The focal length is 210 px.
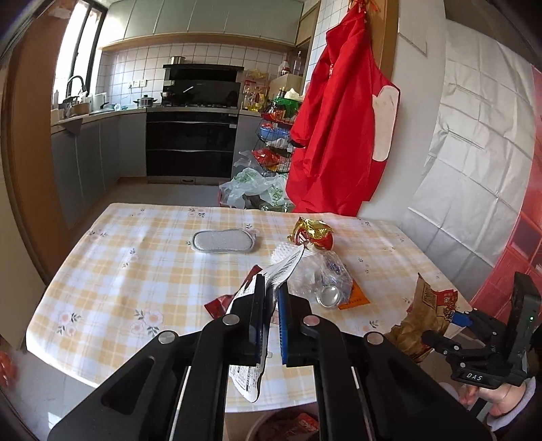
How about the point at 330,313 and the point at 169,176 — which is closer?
the point at 330,313

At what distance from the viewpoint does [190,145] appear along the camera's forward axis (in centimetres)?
178.5

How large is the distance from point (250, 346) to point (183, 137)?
2.04m

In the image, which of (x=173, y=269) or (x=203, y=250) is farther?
(x=203, y=250)

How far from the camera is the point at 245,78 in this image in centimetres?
192.9

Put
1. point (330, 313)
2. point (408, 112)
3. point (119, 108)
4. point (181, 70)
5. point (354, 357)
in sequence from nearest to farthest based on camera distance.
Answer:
1. point (354, 357)
2. point (330, 313)
3. point (408, 112)
4. point (119, 108)
5. point (181, 70)

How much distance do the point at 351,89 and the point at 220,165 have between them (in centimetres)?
161.8

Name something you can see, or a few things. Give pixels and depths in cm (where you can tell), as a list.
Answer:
- checked table (136, 271): 38.6 cm
- red apron (339, 136): 61.4 cm
- red wrapper (219, 305): 36.0 cm
- gold-red wrapper (312, 234)
- flat white pouch (247, 373)
- clear plastic bag (325, 275)

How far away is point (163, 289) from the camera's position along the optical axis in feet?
1.22

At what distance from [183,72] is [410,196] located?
7.844ft

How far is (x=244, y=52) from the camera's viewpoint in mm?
1780

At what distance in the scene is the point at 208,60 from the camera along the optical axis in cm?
175.4

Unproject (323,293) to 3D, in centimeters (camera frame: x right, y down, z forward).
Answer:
(11.4, 14.2, 41.2)

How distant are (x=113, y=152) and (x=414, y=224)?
2.38 metres

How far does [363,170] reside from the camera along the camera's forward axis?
667 mm

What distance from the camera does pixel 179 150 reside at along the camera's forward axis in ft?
5.86

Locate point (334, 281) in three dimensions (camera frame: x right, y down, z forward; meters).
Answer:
(0.135, 0.115, 0.408)

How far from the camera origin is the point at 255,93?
174.9cm
